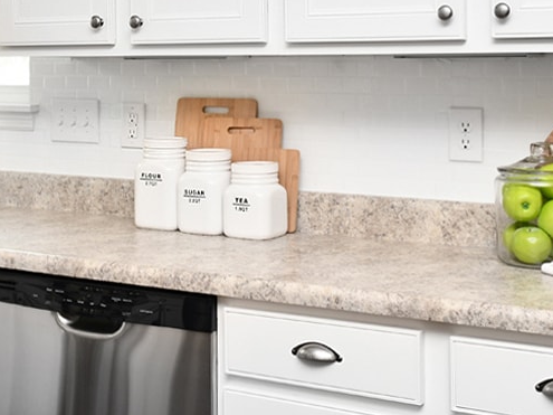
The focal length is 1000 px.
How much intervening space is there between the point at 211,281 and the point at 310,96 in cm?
75

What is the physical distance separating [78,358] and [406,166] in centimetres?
94

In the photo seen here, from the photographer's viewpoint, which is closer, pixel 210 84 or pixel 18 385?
pixel 18 385

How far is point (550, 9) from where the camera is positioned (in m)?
2.03

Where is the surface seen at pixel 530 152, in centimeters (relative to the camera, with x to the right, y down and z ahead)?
(59, -13, 235)

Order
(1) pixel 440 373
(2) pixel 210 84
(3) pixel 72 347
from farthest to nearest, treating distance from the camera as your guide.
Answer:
1. (2) pixel 210 84
2. (3) pixel 72 347
3. (1) pixel 440 373

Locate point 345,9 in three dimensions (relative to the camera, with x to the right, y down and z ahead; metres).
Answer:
(0.15, -0.44, 2.22)

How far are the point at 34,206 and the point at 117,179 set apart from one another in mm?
331

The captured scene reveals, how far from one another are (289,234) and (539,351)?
94 cm

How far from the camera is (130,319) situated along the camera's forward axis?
221cm

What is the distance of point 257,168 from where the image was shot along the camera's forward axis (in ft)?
8.33

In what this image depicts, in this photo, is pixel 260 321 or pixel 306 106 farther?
pixel 306 106

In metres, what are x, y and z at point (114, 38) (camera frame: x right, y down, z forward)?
(-0.42, -0.44, 2.54)

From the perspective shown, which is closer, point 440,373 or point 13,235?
point 440,373

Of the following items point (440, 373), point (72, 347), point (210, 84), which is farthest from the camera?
point (210, 84)

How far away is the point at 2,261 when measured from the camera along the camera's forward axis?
2353 millimetres

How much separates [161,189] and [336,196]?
0.47 metres

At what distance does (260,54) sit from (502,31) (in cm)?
57

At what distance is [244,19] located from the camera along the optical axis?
92.3 inches

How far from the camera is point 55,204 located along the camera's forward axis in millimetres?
3074

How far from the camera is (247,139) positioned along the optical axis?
271cm

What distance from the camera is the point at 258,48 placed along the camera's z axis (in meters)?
2.35

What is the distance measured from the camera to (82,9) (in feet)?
8.41
